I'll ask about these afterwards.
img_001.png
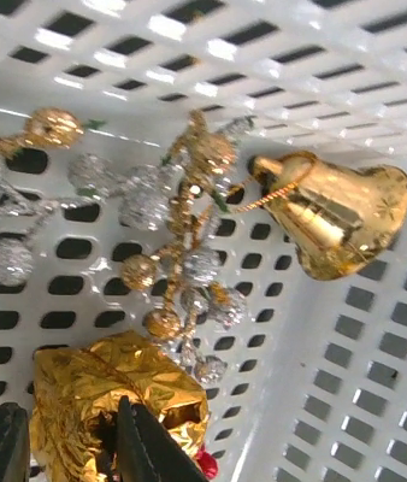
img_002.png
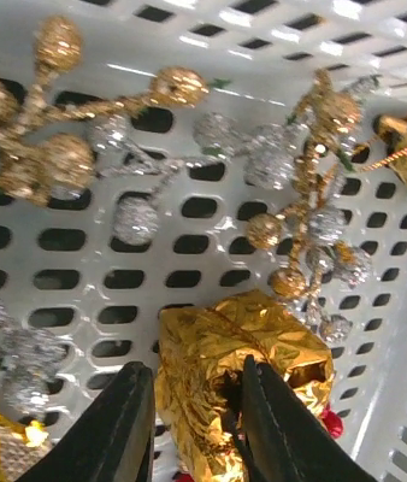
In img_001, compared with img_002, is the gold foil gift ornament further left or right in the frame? left
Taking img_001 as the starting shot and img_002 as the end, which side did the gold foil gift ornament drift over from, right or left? left
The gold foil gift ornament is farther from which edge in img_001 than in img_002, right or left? right
